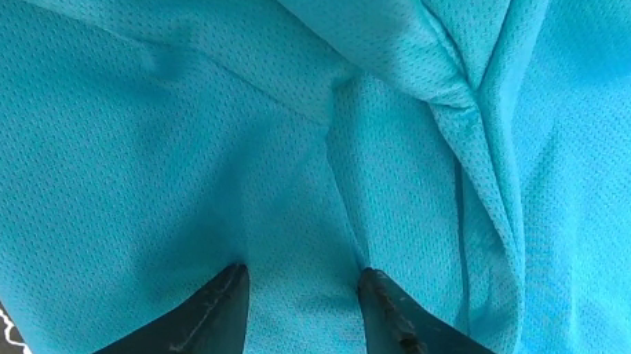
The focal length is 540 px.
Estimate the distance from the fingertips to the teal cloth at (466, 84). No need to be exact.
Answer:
~7 cm
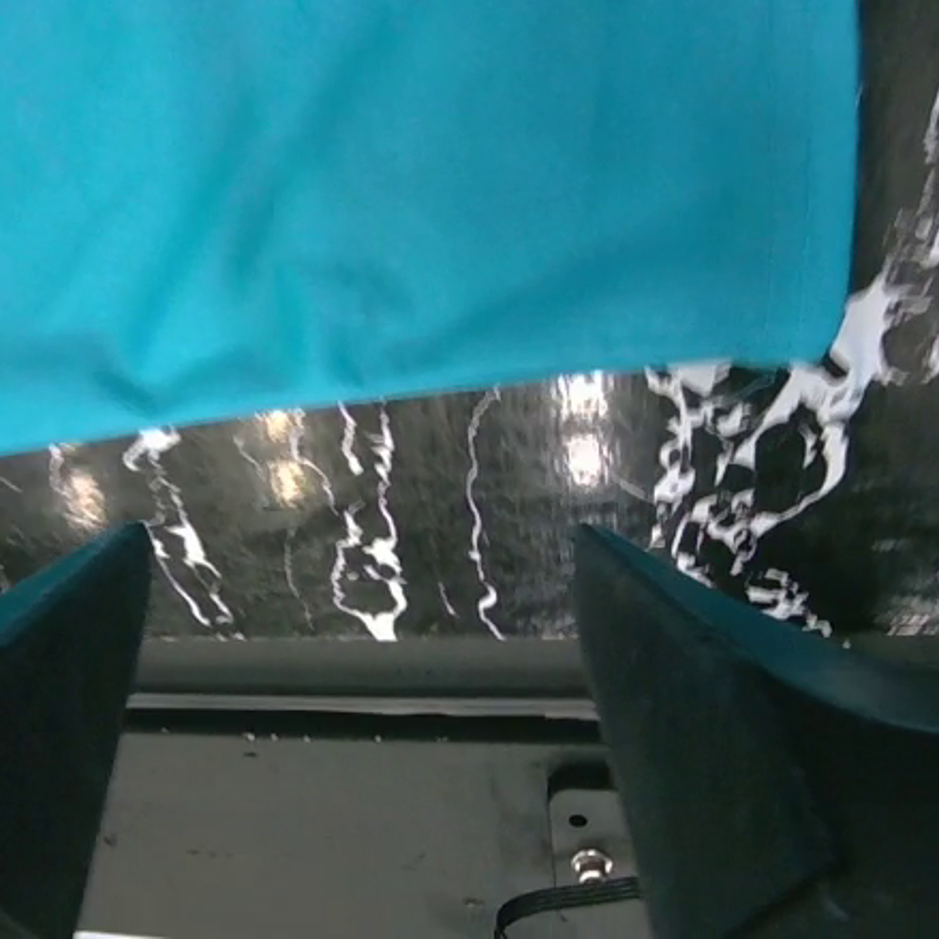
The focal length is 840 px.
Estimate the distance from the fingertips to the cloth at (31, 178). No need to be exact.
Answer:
~15 cm
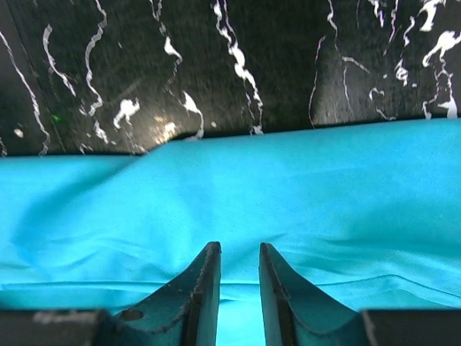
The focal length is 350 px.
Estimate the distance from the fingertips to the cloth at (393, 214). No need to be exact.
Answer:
~13 cm
